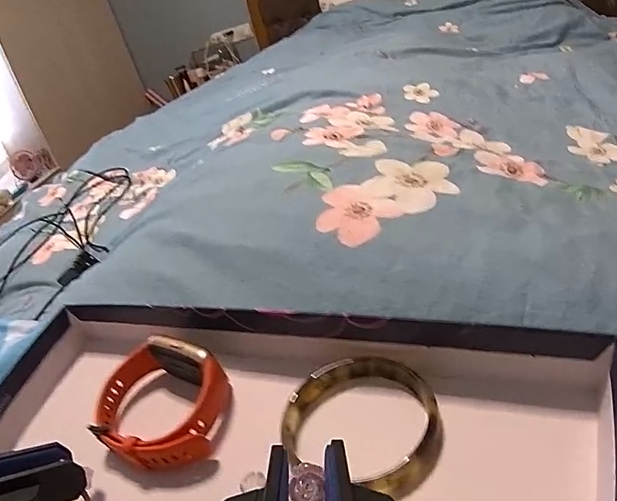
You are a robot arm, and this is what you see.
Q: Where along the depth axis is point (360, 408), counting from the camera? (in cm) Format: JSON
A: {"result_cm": 17.5}
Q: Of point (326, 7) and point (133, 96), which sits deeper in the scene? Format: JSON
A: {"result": "point (133, 96)"}
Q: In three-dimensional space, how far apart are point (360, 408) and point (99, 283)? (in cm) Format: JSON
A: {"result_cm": 39.0}
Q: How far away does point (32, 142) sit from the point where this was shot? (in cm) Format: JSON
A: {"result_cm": 215.4}
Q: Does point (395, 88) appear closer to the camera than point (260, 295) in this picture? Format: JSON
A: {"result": false}
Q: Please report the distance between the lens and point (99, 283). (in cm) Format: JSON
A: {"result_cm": 47.0}
